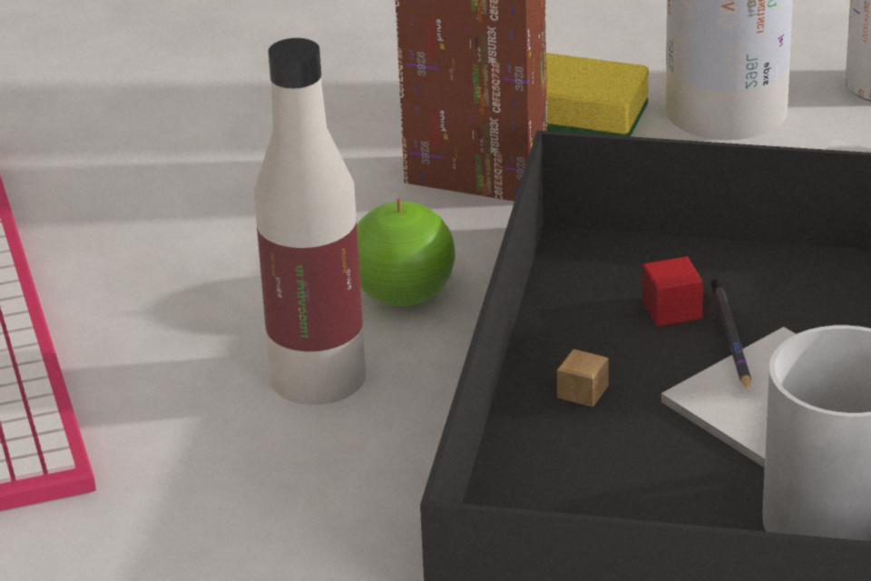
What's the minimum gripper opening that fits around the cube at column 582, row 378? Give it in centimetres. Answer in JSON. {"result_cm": 3}
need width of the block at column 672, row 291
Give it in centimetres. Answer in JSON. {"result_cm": 4}
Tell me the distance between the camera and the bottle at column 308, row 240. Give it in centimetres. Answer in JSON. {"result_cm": 153}
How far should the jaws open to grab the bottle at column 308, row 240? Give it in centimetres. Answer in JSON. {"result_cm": 6}
